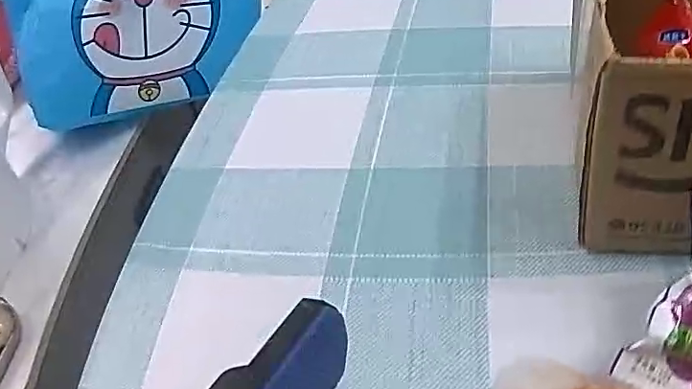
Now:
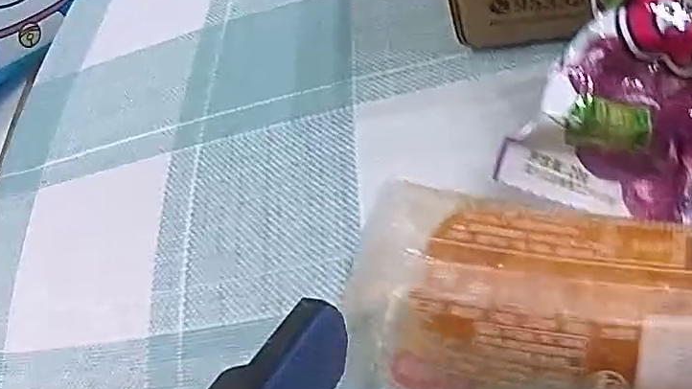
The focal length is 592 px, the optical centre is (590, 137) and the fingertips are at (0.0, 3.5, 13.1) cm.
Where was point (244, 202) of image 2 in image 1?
[391, 337]
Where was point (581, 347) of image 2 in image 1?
out of view
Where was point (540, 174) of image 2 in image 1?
[640, 373]
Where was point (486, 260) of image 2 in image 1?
out of view
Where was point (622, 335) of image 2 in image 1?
out of view
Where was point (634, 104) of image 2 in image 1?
out of view
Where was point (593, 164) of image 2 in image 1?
[677, 369]
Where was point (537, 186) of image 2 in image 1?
[637, 380]
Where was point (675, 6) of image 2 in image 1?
out of view
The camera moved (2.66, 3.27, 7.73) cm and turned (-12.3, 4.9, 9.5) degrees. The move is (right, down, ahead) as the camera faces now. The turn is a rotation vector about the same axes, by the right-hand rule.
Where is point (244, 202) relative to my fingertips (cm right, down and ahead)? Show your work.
Same point in image 1: (391, 337)
Lens distortion: too large to triangulate
Depth by eye ≈ 20.7 cm
Right of the camera ≈ -13.8 cm
Down from the camera ≈ 2.6 cm
Offset = (right, down, depth) - fingertips = (-13.8, 2.6, 20.7) - (0.0, 3.5, 13.1) = (-13.8, -0.9, 7.6) cm
Would the fingertips close on that exact spot? no
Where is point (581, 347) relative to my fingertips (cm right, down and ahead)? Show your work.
Same point in image 1: out of view, so can't triangulate
Depth by eye ≈ 13.7 cm
Right of the camera ≈ -0.2 cm
Down from the camera ≈ 5.1 cm
Offset = (right, down, depth) - fingertips = (-0.2, 5.1, 13.7) - (0.0, 3.5, 13.1) = (-0.2, 1.6, 0.6) cm
Would the fingertips close on that exact spot? maybe
